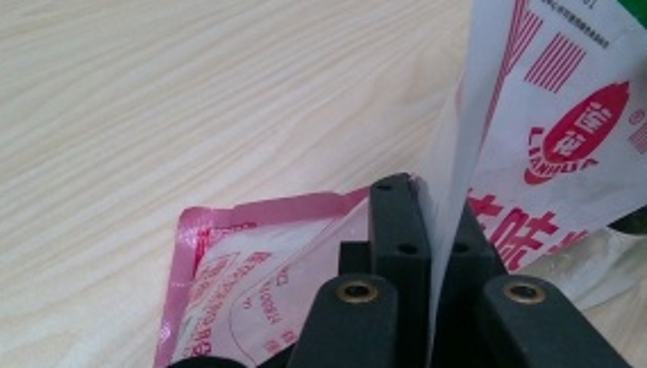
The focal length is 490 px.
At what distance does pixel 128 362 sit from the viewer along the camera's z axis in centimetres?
18.1

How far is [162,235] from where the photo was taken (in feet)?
0.714

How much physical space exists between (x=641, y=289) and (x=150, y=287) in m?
0.220

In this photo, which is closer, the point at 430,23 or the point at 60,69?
the point at 60,69

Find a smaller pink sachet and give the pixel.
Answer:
(239,287)

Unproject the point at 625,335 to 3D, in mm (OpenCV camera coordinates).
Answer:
(133, 67, 200)

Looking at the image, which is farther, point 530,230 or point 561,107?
point 530,230

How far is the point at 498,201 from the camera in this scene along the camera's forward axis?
4.63 inches

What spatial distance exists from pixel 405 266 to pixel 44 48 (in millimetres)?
282

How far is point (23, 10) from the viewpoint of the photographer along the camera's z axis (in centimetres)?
31.2

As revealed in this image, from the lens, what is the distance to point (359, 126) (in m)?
0.273

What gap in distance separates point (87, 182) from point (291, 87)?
0.117 m

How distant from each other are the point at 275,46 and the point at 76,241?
0.542 feet

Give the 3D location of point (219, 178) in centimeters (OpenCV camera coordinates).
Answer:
(-4.8, -0.2, 24.1)

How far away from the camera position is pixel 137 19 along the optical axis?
31.9 cm

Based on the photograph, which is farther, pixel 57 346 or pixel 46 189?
pixel 46 189

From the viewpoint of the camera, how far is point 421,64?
12.52 inches

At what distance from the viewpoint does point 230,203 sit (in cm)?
23.1
